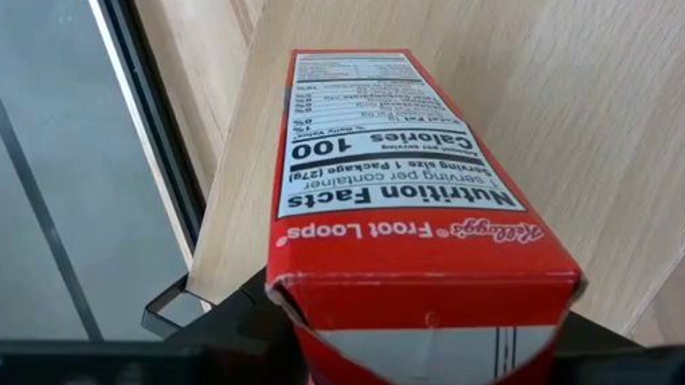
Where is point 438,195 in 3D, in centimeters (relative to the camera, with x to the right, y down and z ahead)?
(1.5, 0.0, 6.7)

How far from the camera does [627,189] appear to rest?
168 millimetres

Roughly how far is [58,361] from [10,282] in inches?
86.27

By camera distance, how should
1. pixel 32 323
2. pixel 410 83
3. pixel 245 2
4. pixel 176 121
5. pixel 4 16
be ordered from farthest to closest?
pixel 32 323 → pixel 4 16 → pixel 176 121 → pixel 245 2 → pixel 410 83

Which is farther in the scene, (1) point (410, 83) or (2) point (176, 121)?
(2) point (176, 121)

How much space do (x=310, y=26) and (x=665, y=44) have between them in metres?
0.132

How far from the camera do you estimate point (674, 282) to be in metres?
0.309

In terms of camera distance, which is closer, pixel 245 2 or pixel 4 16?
pixel 245 2

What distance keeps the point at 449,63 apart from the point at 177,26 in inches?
10.57

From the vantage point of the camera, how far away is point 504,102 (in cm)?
17.0

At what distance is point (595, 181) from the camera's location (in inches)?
6.70

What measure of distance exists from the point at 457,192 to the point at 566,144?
0.124 meters

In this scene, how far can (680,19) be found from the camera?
14.8 cm

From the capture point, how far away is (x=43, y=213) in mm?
1594

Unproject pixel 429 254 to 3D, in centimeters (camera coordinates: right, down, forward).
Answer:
(1.2, 0.8, 5.9)

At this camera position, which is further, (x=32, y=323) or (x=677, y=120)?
(x=32, y=323)

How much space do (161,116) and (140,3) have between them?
95mm

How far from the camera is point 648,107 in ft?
0.519

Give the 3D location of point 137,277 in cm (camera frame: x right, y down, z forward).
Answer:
(-73.8, 30.4, 156.2)

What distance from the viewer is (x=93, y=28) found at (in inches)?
51.84

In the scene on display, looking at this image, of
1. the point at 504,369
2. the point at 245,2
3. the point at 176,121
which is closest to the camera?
the point at 504,369

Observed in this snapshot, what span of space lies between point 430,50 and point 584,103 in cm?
6.2

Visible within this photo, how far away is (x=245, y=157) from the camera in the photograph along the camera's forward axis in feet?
0.679
